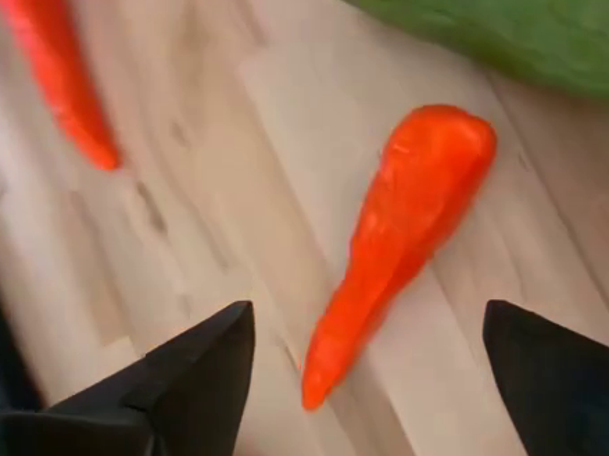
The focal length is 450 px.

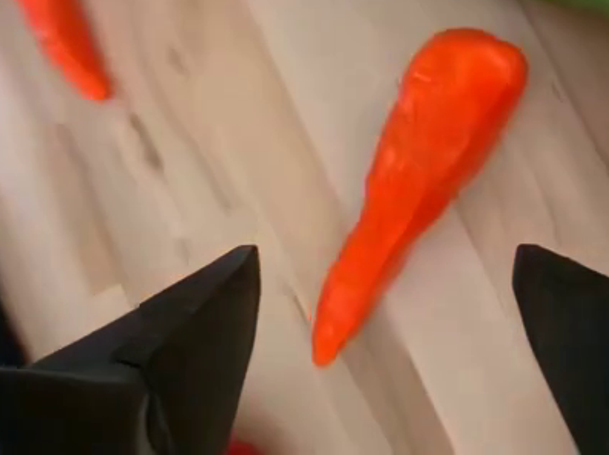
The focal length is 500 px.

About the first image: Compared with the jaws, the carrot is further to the right in the image.
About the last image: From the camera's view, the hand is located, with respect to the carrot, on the left.
